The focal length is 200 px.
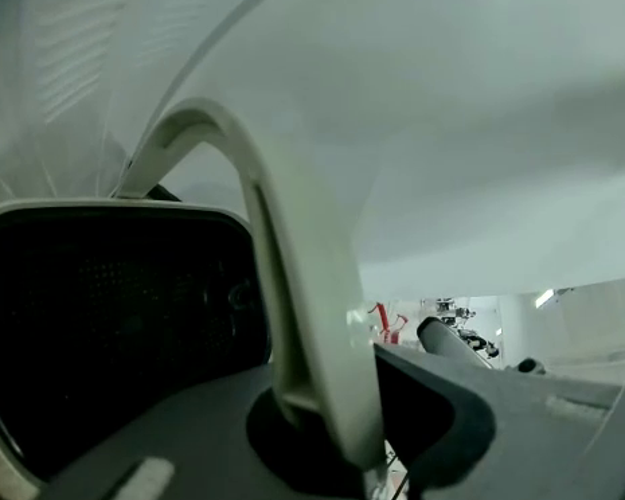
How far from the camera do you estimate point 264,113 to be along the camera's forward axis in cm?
26.8

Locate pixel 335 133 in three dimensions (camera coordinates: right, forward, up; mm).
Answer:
(27, 265, 167)

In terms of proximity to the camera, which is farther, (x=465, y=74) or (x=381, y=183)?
(x=381, y=183)

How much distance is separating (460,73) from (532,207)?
296 mm

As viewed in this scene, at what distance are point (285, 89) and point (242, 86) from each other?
0.216 feet

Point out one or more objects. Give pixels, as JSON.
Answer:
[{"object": "curved white handle", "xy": [284, 288]}]

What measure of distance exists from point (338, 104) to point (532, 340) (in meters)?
5.70

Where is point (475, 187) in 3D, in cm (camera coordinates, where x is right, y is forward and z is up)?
(26.3, 25.7, 10.5)

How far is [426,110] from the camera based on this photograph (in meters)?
0.19

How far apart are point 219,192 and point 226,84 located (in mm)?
274

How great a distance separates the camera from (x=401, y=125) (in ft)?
0.72

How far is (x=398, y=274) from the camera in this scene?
62.5cm

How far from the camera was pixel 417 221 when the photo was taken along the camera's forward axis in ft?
1.23

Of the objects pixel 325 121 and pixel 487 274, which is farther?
pixel 487 274

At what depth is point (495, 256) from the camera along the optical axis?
0.40 m

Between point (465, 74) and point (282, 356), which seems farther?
point (465, 74)

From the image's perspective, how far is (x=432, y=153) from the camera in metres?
0.24

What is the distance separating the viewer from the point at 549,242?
0.28 metres
